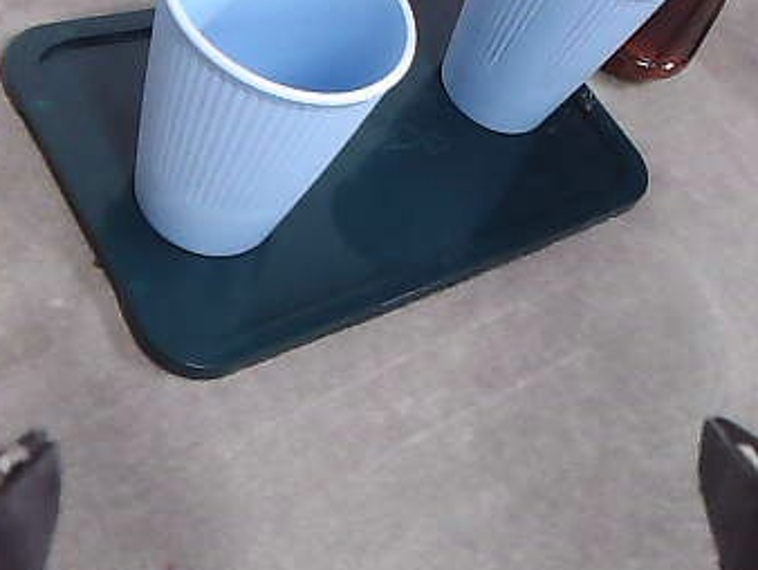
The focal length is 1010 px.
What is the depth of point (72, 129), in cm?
38.7
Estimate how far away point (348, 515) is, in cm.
34.6
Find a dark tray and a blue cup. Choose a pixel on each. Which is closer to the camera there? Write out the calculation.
Dark tray: pixel (433, 198), depth ≈ 43.7 cm
Blue cup: pixel (283, 30), depth ≈ 36.5 cm
Compare the depths: 36.5 < 43.7
Closer to the camera: blue cup
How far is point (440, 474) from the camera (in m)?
0.367
